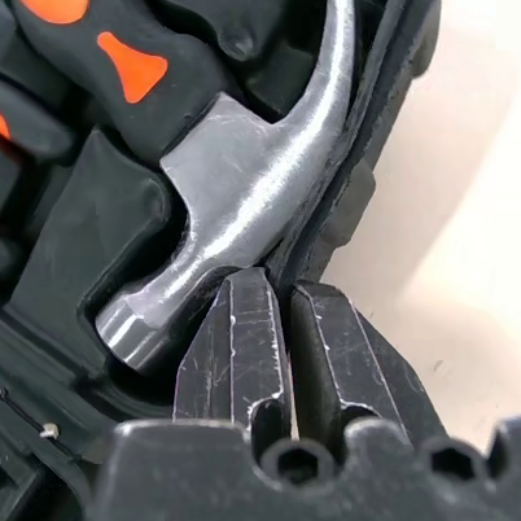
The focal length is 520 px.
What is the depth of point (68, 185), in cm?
13.1
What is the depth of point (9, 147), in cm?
15.1
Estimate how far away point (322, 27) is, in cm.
11.2
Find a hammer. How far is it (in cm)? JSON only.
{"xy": [243, 173], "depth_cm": 10.4}
